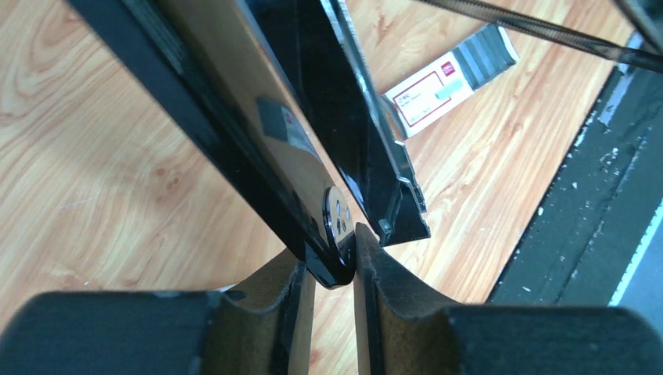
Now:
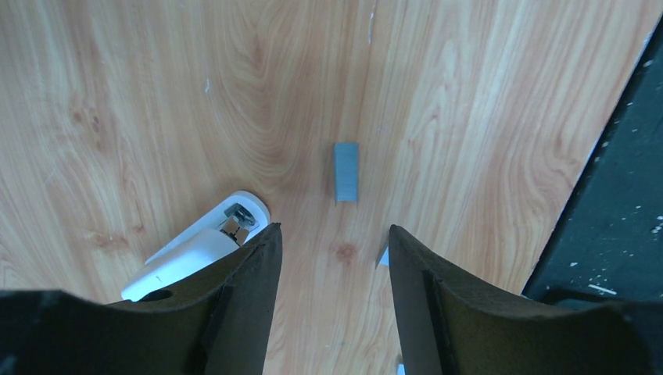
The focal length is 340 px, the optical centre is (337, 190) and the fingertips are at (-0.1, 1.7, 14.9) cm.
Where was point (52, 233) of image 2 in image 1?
[10, 256]
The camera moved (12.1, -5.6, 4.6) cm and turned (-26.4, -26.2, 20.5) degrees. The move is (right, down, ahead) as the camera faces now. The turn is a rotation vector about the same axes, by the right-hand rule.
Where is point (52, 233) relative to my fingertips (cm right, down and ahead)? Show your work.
In image 1: (10, 256)
Lens distortion: small
With the camera's turn undone = (10, 256) rotated by (26.4, 26.2, -20.5) degrees = (239, 160)
Shift in x = 239 - 52 = 187 px
Pixels from centre = 239 - 337 = -98 px
Depth = (focal length * move right - pixels from centre * move ahead) / shift = (340 * 12.1 - (-98) * 4.6) / 187 = (4114 - (-450.8)) / 187 = 4564.8 / 187 = 24.4 cm
Right of the camera ≈ -20.8 cm
Down from the camera ≈ 3.2 cm
Offset = (right, down, depth) - fingertips = (-20.8, 3.2, 24.4) - (-0.1, 1.7, 14.9) = (-20.7, 1.5, 9.5) cm
Between the fingers? no
